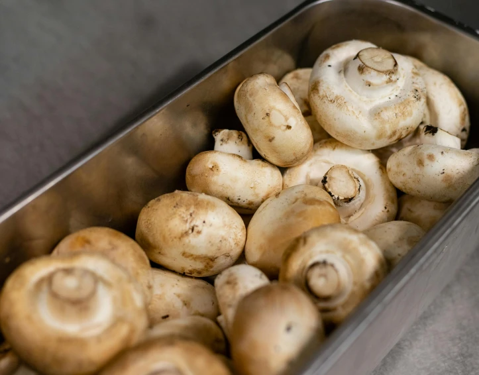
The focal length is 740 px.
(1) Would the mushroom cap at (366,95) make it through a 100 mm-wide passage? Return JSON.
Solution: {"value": true}
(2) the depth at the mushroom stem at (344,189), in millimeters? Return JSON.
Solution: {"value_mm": 310}
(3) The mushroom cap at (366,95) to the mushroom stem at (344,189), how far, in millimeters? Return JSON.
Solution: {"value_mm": 44}
